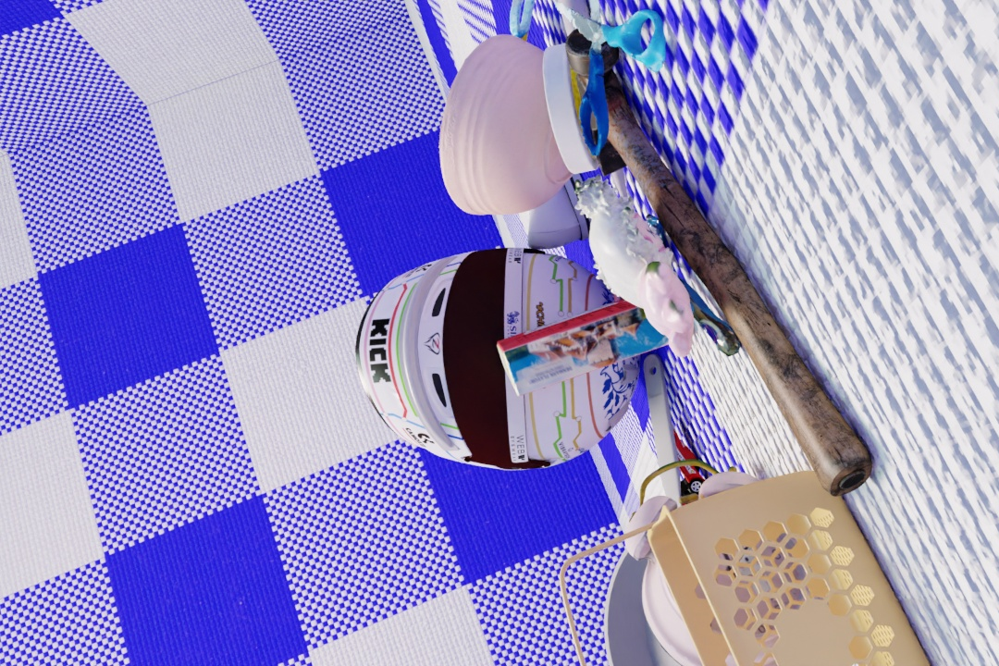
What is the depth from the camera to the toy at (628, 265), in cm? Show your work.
Edge pixels: (576, 192), (695, 322)
Real span across the view ≈ 10.2 cm
Span in pixels = √((695 − 576)² + (322 − 192)²) = 176 px
Focal length ≈ 850 px
Distance from the camera = focal length × real span ÷ span in pixels = 850 × 10.2 ÷ 176 = 49.3 cm
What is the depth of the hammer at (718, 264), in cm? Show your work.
Edge pixels: (605, 88), (867, 481)
Real span across the view ≈ 27.7 cm
Span in pixels = √((867 − 605)² + (481 − 88)²) = 472 px
Distance from the camera = focal length × real span ÷ span in pixels = 850 × 27.7 ÷ 472 = 49.9 cm
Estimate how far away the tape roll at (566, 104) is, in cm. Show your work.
Edge pixels: (549, 46), (584, 172)
Real span across the view ≈ 9.8 cm
Span in pixels = √((584 − 549)² + (172 − 46)²) = 131 px
Distance from the camera = focal length × real span ÷ span in pixels = 850 × 9.8 ÷ 131 = 63.6 cm
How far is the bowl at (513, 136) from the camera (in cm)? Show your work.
Edge pixels: (505, 35), (505, 214)
Real span across the view ≈ 15.0 cm
Span in pixels = 214 − 35 = 179 px
Distance from the camera = focal length × real span ÷ span in pixels = 850 × 15.0 ÷ 179 = 71.2 cm
